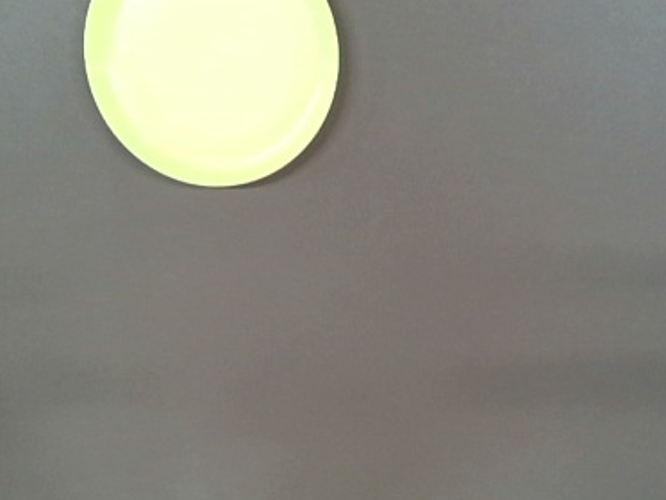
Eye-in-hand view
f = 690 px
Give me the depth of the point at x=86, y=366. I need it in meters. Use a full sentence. Measured from the camera, the point at x=86, y=366 is 0.587 meters away.
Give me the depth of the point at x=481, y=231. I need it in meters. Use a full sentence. Measured from the camera, the point at x=481, y=231 is 0.554 meters away.
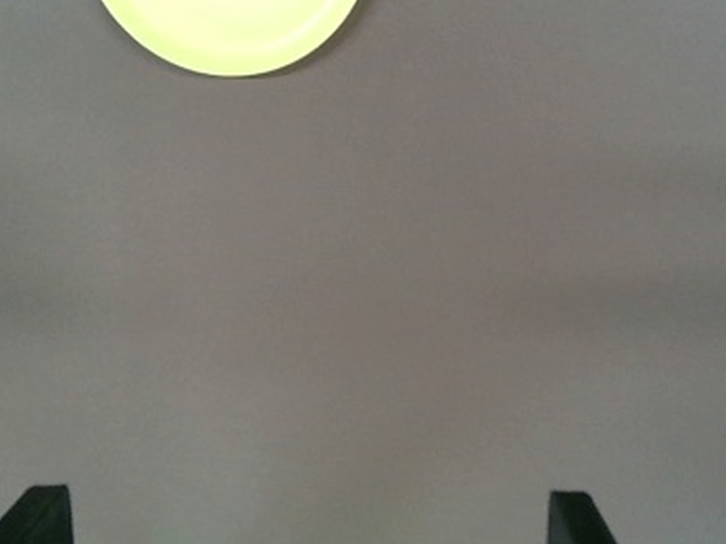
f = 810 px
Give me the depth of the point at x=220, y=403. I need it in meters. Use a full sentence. Measured from the camera, the point at x=220, y=403 is 0.628 meters away.
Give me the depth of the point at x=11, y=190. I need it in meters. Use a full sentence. Measured from the camera, the point at x=11, y=190 is 0.570 meters away.
